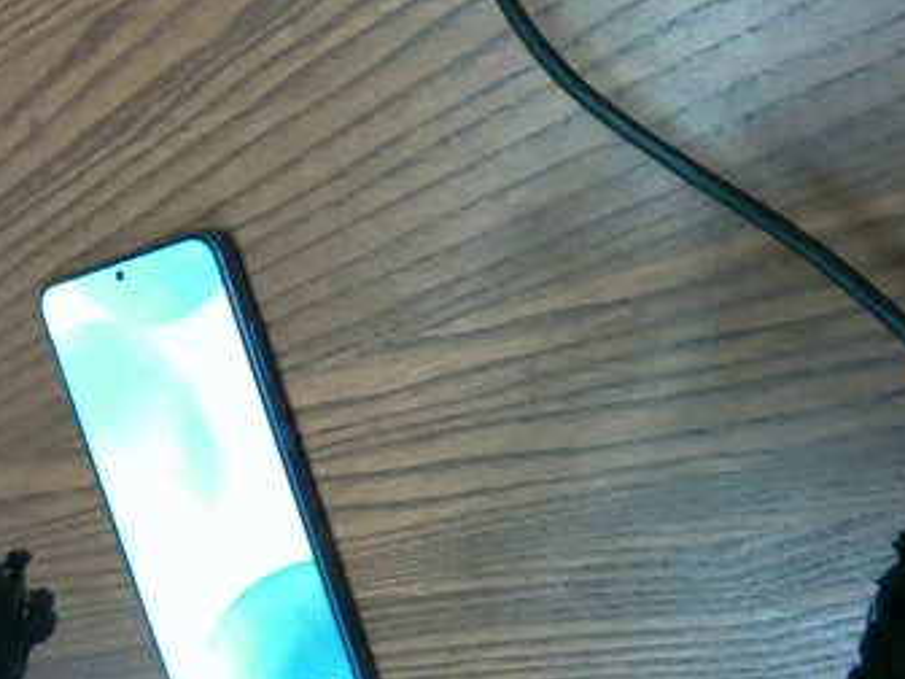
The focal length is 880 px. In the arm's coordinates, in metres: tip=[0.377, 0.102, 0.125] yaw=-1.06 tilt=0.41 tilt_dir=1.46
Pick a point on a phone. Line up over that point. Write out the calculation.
Phone: pixel (152, 321)
Where the gripper would land: (634, 327)
Gap right in the image ≈ -0.141 m
Gap up in the image ≈ -0.009 m
Image right, in the arm's axes = (cos(yaw), sin(yaw)) = (cos(-1.06), sin(-1.06)) = (0.489, -0.872)
Image up, in the arm's axes = (-sin(yaw), cos(yaw)) = (0.872, 0.489)
Move = gap right × image right + gap up × image up = -0.141 × (0.489, -0.872) + (-0.009) × (0.872, 0.489) = (-0.077, 0.119) m
Goal = tip + move = (0.377, 0.102) + (-0.077, 0.119) = (0.300, 0.221) m
Distance to move = √((-0.077)² + 0.119²) = 0.142 m
Lined up before the move (within 0.02 m)? 0.142 ≥ 0.02, so no
